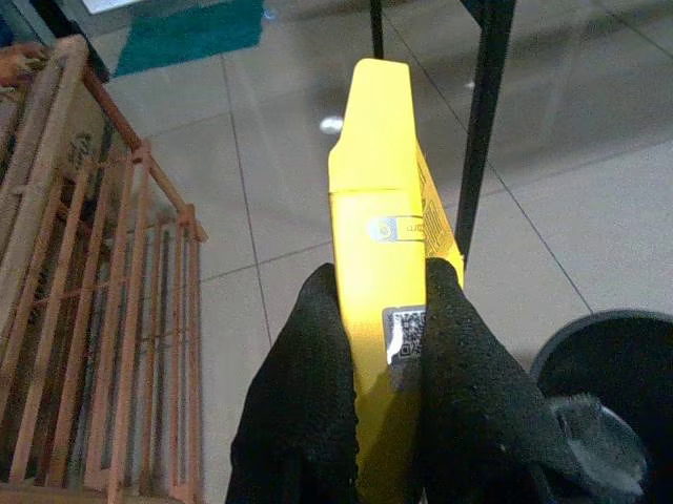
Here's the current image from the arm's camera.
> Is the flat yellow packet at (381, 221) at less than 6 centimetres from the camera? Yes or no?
No
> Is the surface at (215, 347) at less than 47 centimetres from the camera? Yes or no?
No
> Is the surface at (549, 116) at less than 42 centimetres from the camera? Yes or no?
No
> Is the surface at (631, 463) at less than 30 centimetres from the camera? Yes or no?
No
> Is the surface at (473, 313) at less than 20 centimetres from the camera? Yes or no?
Yes
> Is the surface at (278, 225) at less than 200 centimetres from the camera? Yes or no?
Yes
